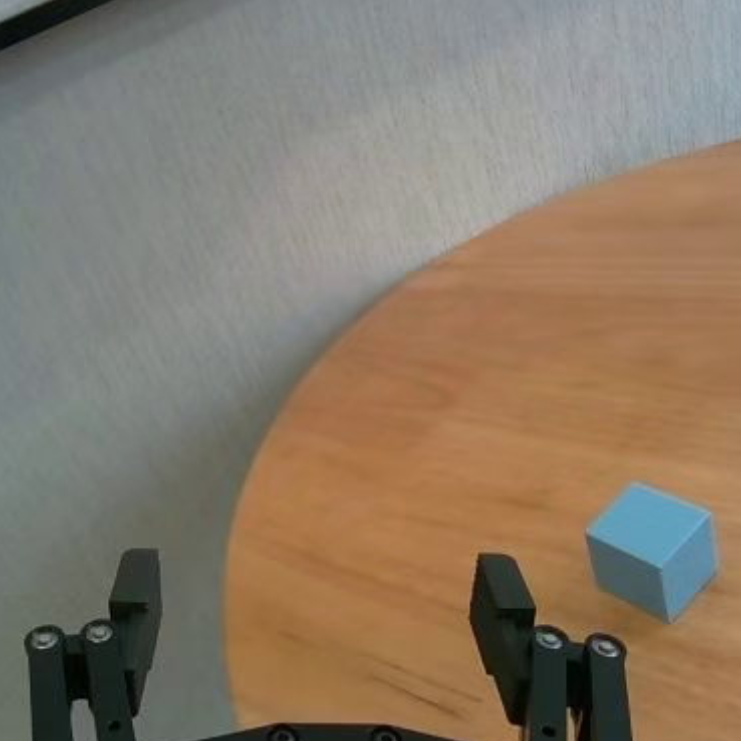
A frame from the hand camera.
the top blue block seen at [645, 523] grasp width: 2.7 centimetres.
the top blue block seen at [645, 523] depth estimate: 27.5 centimetres.
